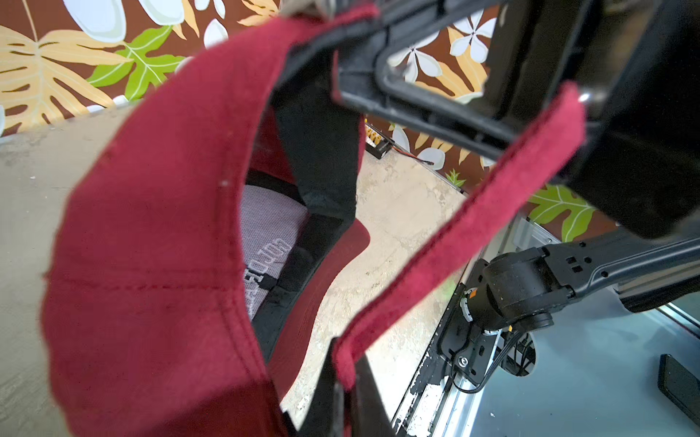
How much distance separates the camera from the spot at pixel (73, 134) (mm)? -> 437 mm
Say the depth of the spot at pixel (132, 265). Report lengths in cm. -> 6.9 cm
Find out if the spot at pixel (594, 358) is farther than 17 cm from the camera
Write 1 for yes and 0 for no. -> 1
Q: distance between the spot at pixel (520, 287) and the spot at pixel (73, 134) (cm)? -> 74.8 cm
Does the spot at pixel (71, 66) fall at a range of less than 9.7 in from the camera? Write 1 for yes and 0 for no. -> 0
